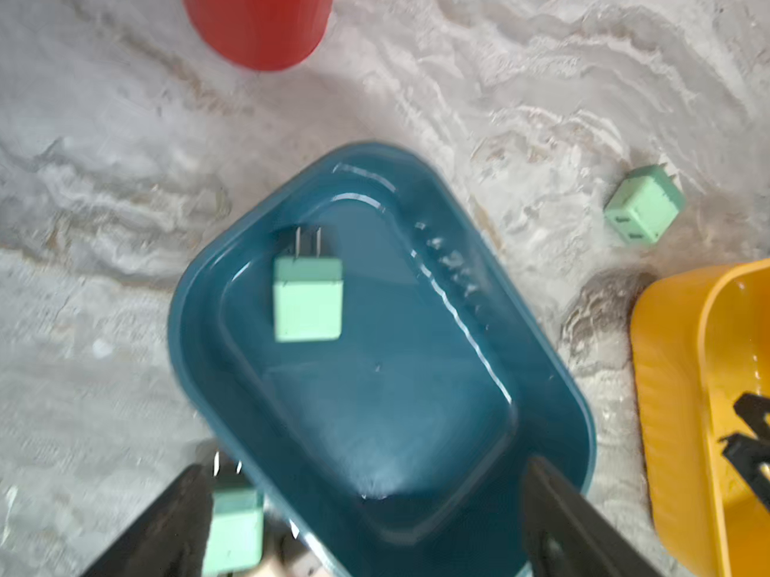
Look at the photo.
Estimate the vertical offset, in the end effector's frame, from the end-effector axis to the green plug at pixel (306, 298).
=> Down: 4.0 cm.
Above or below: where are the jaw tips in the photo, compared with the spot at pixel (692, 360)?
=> Below.
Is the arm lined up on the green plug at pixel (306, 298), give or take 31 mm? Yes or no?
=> No.
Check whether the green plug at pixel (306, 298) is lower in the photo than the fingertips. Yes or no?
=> No.
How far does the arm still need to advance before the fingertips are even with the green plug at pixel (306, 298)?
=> 13.2 cm.
